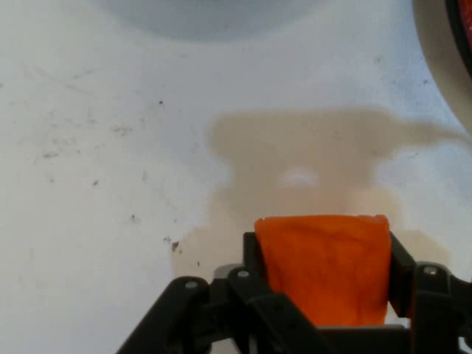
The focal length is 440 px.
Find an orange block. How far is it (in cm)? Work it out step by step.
Location: (324, 267)
Opposite edges: (265, 270), (389, 270)
Size in the image = 389 - 265 = 124 px
Actual size ~ 4.3 cm
Depth = focal length * actual size / size in the image = 440 * 4.3 / 124 = 15.3 cm
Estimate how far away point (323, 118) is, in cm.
23.5
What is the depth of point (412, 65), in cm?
22.1
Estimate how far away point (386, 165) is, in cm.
23.0
